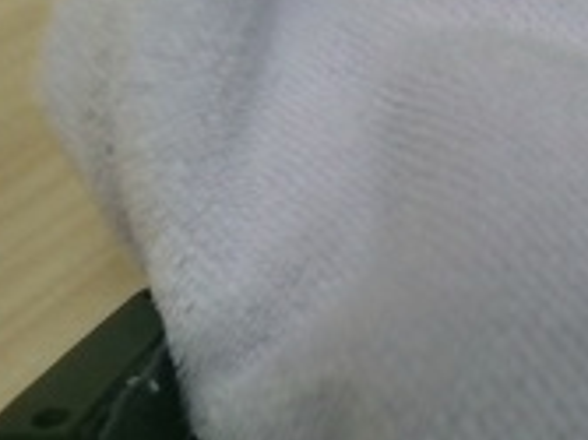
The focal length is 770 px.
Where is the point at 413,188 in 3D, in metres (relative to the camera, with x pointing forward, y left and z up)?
(0.082, -0.013, 0.003)

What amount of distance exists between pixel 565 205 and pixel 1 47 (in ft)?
0.49

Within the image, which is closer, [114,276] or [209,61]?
[209,61]

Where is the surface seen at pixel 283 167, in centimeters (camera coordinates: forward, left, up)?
(9.1, 0.1, 0.6)

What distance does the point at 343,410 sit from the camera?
7.0 cm

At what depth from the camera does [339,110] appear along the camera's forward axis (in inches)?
3.67

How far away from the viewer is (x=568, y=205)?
72 millimetres

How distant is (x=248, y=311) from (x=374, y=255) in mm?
15

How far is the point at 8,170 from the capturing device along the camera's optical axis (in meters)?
0.18

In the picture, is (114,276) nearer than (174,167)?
No

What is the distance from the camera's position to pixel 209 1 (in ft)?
0.33

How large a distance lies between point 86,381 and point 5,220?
0.331 feet

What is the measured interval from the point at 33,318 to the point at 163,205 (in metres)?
0.08

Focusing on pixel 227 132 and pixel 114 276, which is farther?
pixel 114 276

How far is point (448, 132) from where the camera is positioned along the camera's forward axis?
0.08m

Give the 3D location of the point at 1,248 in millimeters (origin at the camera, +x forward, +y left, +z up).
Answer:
(169, 56, -6)

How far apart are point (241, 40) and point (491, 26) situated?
1.24 inches

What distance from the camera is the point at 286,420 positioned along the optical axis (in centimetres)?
7.4

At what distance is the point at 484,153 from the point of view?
8.0 cm

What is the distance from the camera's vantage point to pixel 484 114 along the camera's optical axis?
3.29 inches
